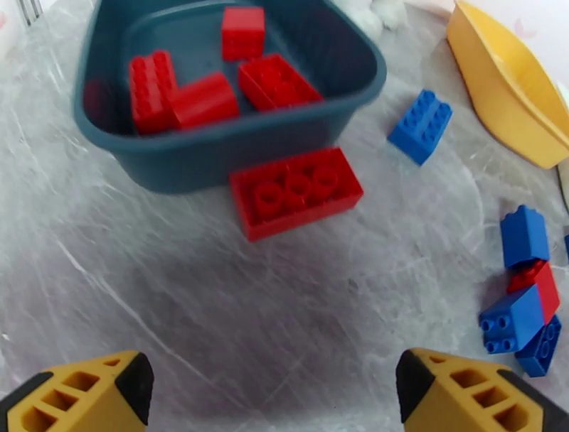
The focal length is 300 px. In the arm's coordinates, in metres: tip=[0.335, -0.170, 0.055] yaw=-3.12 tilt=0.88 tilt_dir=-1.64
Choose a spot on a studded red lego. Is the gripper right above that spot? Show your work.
Studded red lego: pixel (244, 21)
Where the gripper would land: (268, 360)
Offset right in the picture ≈ -0.025 m
Offset up in the picture ≈ 0.219 m
Picture right, in the arm's axes = (cos(yaw), sin(yaw)) = (cos(-3.12), sin(-3.12)) = (-1.000, -0.022)
Picture up, in the arm's axes = (-sin(yaw), cos(yaw)) = (0.022, -1.000)
Move = offset right × picture right + offset up × picture up = -0.025 × (-1.000, -0.022) + 0.219 × (0.022, -1.000) = (0.030, -0.218) m
Goal = tip + move = (0.335, -0.170) + (0.030, -0.218) = (0.365, -0.388) m
Length of the move = √(0.030² + (-0.218)²) = 0.220 m
Lined up (within 0.02 m)? 0.220 ≥ 0.02, so no
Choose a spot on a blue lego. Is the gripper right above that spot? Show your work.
Blue lego: pixel (417, 132)
Where the gripper would land: (268, 360)
Offset right in the picture ≈ 0.099 m
Offset up in the picture ≈ 0.137 m
Picture right, in the arm's axes = (cos(yaw), sin(yaw)) = (cos(-3.12), sin(-3.12)) = (-1.000, -0.022)
Picture up, in the arm's axes = (-sin(yaw), cos(yaw)) = (0.022, -1.000)
Move = offset right × picture right + offset up × picture up = 0.099 × (-1.000, -0.022) + 0.137 × (0.022, -1.000) = (-0.096, -0.139) m
Goal = tip + move = (0.335, -0.170) + (-0.096, -0.139) = (0.239, -0.309) m
Length of the move = √((-0.096)² + (-0.139)²) = 0.169 m
Lined up (within 0.02 m)? 0.169 ≥ 0.02, so no
